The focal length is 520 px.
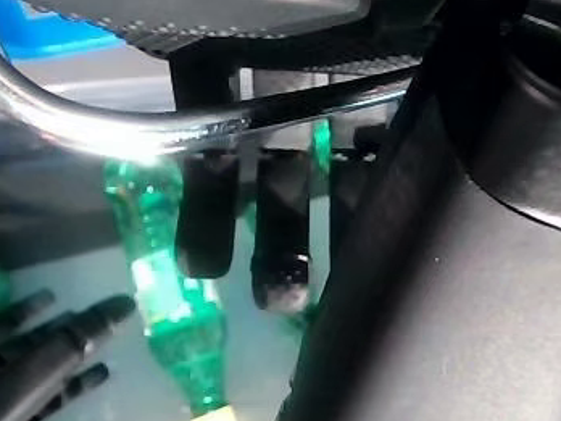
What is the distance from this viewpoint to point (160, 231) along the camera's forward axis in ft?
1.379

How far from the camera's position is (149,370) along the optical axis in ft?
1.998

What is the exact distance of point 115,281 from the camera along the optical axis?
2.084ft

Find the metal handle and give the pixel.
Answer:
(47, 110)

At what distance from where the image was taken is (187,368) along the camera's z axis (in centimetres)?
40.7

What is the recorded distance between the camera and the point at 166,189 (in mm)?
433
